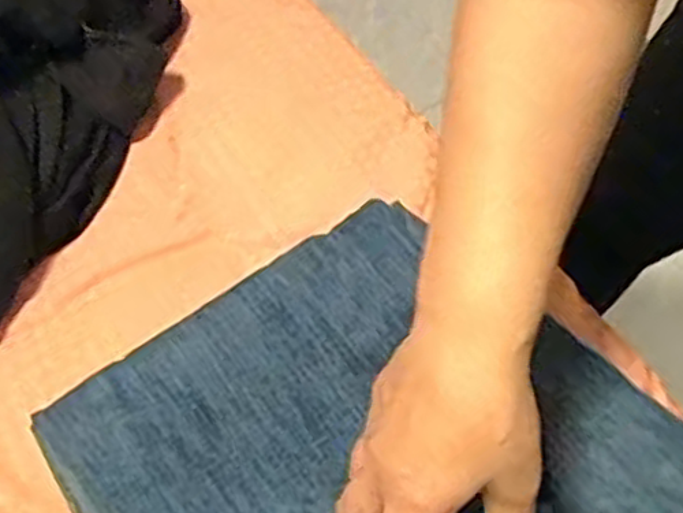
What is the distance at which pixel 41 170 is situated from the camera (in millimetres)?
612

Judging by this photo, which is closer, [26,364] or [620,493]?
[620,493]

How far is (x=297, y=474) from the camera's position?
51.8 cm

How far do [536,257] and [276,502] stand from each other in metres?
0.226

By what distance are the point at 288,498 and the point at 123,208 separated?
25.4 cm

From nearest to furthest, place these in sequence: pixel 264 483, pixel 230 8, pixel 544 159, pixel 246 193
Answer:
pixel 544 159 < pixel 264 483 < pixel 246 193 < pixel 230 8

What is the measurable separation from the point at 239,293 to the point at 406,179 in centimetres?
17.2

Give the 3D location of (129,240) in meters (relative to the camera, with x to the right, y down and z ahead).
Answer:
(-0.160, -0.013, 0.629)

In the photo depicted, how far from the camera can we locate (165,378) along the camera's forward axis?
1.680ft

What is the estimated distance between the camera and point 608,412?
524 millimetres

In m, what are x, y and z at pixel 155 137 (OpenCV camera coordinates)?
(-0.152, -0.097, 0.673)

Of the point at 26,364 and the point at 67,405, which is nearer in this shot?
the point at 67,405

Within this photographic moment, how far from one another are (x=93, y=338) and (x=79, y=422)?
0.105 metres

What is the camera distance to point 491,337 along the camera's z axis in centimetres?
38.0

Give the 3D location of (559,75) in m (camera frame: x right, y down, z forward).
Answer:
(0.093, -0.078, 0.366)

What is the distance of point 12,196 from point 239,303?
19.8 centimetres

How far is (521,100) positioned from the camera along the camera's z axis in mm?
371

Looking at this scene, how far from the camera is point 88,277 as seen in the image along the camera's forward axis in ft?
2.011

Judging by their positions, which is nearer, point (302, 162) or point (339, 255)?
point (339, 255)

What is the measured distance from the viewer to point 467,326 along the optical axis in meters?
0.384

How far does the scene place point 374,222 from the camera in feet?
1.859

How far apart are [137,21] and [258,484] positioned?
1.315 feet

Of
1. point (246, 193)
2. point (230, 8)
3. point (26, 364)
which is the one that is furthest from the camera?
point (230, 8)
